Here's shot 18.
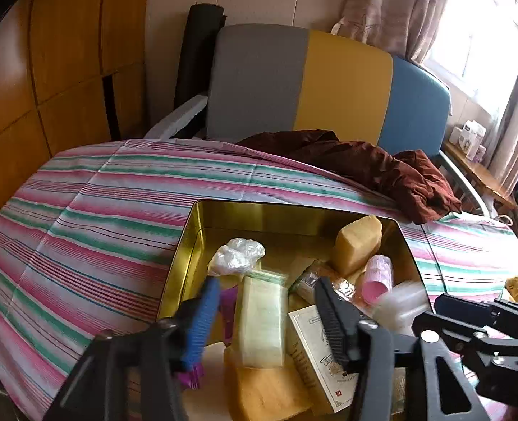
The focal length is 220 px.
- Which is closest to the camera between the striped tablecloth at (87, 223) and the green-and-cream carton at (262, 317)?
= green-and-cream carton
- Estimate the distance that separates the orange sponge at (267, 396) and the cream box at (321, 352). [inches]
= 2.2
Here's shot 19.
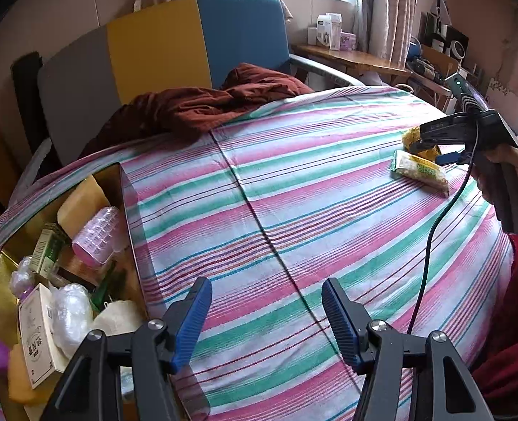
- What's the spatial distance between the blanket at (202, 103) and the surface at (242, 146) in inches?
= 4.6
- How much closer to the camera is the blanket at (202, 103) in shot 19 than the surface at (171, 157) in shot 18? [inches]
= 3.6
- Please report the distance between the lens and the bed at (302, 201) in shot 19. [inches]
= 9.7
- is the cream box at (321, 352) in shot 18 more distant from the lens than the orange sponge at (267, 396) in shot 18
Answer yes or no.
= yes
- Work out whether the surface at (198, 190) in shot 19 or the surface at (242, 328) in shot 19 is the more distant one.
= surface at (198, 190) in shot 19
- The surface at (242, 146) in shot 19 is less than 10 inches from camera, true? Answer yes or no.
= no
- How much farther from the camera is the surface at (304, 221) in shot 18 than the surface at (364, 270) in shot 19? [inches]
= 3.7
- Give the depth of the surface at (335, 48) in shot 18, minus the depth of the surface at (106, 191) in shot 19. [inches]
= 17.9
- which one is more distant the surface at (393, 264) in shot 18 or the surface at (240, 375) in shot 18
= surface at (393, 264) in shot 18
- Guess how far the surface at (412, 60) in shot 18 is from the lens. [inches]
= 27.2
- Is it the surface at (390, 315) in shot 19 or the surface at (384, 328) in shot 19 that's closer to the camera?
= surface at (384, 328) in shot 19
